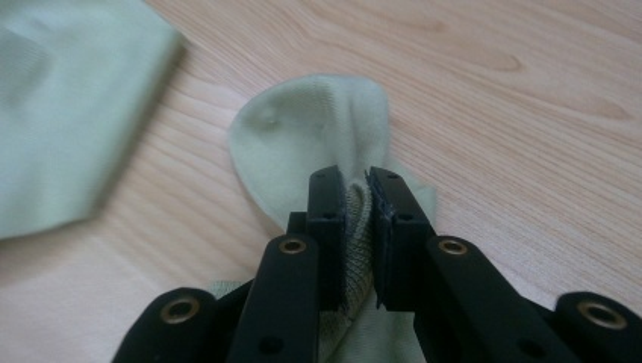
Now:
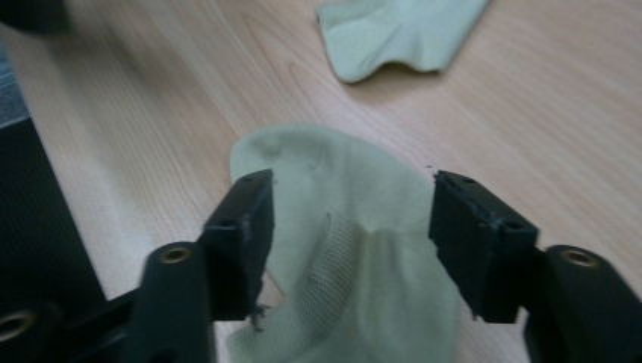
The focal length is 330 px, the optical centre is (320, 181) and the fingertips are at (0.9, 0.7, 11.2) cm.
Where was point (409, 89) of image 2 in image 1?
[48, 255]
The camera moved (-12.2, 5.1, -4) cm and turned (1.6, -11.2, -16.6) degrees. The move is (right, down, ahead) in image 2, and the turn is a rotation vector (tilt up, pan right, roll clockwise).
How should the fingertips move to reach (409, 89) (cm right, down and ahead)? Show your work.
Match in image 1: (48, 255)
Lens distortion: small
Corrected for the turn = (48, 255) rotated by (-1.6, 11.2, 16.6) degrees = (132, 192)
Shift in x = 132 - 409 = -277 px
Pixels from centre = 132 - 320 = -188 px
Depth = (focal length × move right - pixels from centre × move ahead) / shift = (330 × (-12.2) - (-188) × (-4)) / (-277) = (-4026 - 752) / (-277) = -4778 / (-277) = 17.2 cm
Right of the camera = (x - centre x) × depth / focal length = (409 - 320) × 17.2 / 330 = 4.6 cm
Down from the camera = (y - centre y) × depth / focal length = (89 - 181) × 17.2 / 330 = -4.8 cm
Offset = (right, down, depth) - fingertips = (4.6, -4.8, 17.2) - (0.9, 0.7, 11.2) = (3.7, -5.5, 6.0) cm
Between the fingers? no
